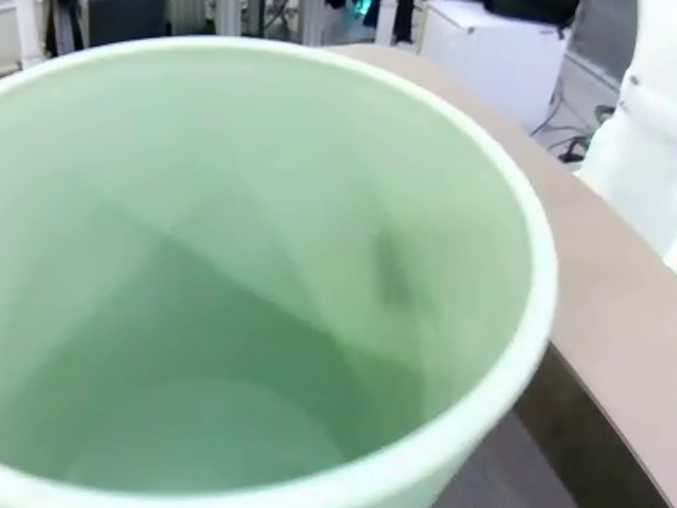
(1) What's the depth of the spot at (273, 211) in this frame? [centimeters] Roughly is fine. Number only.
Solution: 12
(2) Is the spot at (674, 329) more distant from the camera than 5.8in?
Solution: yes
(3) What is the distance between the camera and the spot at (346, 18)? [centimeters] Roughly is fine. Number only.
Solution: 269
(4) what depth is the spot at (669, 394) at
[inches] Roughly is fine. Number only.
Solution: 11
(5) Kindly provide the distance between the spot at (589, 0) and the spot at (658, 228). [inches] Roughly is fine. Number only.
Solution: 121
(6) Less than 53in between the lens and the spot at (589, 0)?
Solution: no
